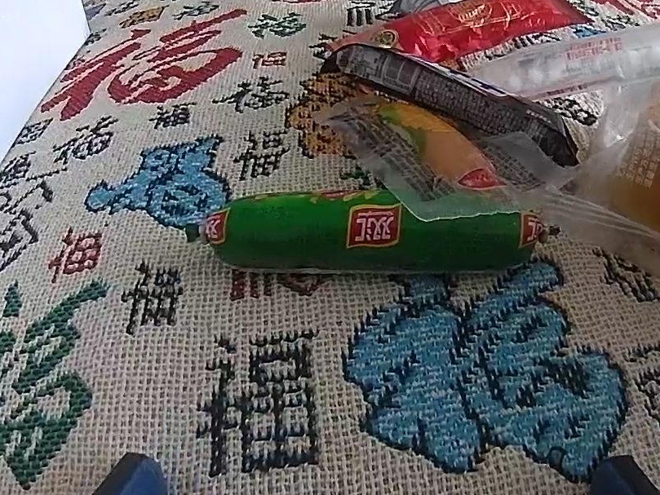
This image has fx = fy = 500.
Input: relative to the green sausage, is the red packet left or right in the picture? Return JSON.
Output: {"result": "right"}
Input: which way would the dark wrapper have to go, left or right, to be in the middle of the frame horizontally? Return JSON.
Output: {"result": "left"}
Input: Compared with 1.1 cm, is the green sausage wider? Return JSON.
Output: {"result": true}
Input: To reach the orange snack in this image, which way should the green sausage go vertically? Return JSON.
Output: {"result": "up"}
Input: To be placed on the red packet, does the orange snack have to go down or up in the frame? Return JSON.
Output: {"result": "up"}
